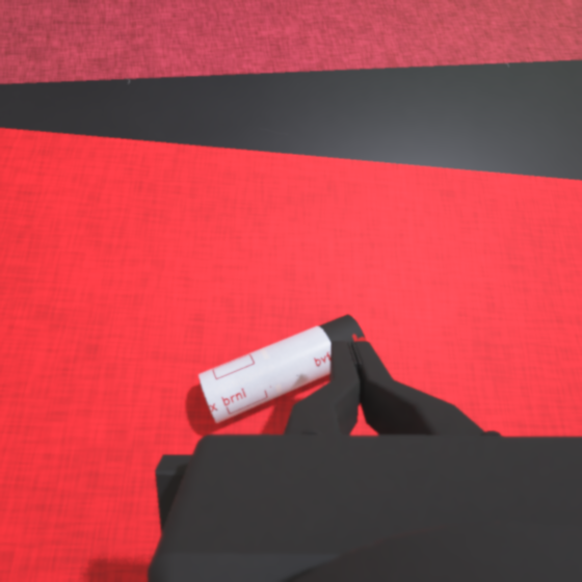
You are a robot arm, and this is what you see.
Reaching the battery at (274, 368) means the fingers travel 2.8 cm left, 0.8 cm down and 1.1 cm forward.
Using the gripper's own axes, the move from the fingertips to the point at (303, 149) is 1.6 cm left, 8.3 cm up and 10.2 cm forward.
Reaching the point at (116, 192) means the fingers travel 11.1 cm left, 5.9 cm up and 7.2 cm forward.
